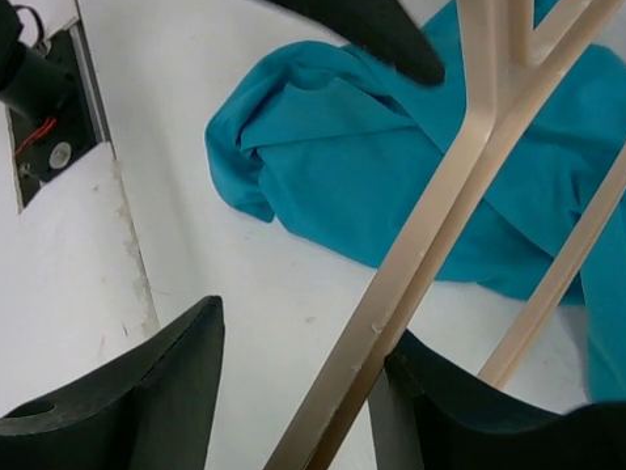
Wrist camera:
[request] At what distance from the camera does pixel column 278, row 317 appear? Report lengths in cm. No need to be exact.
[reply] 35 centimeters
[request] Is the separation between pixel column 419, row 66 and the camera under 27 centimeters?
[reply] yes
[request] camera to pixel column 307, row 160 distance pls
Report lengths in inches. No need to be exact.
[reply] 13 inches
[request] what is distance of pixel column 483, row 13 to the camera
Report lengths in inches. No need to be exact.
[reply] 3 inches
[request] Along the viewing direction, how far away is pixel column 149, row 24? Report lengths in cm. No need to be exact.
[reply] 54 centimeters
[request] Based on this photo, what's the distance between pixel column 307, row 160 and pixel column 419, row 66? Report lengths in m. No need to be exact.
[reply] 0.19 meters
